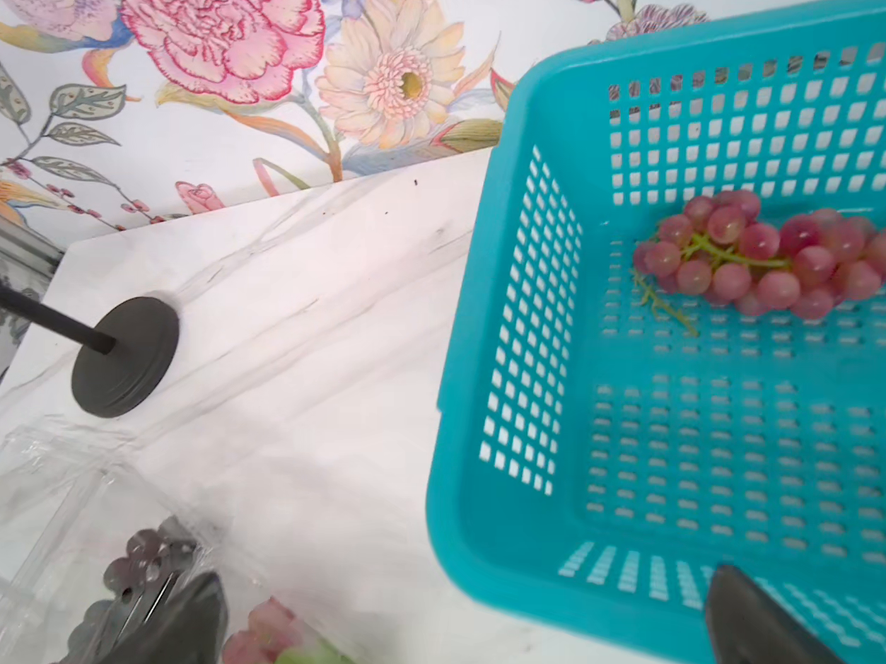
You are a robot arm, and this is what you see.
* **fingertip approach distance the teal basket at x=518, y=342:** 147 mm
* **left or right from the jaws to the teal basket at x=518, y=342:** Right
